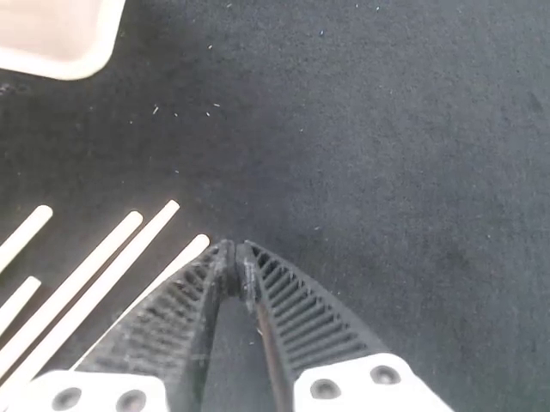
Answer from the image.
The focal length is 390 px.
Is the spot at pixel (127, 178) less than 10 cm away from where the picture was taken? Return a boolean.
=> False
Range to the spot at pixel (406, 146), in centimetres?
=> That's 18.2 cm.
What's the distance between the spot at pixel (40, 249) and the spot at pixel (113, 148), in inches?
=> Close to 1.8 in.
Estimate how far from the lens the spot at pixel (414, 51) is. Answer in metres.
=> 0.197 m or so.
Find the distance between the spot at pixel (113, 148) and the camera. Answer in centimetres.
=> Maybe 15.8 cm.
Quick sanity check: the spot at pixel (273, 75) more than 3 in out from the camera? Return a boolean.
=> True
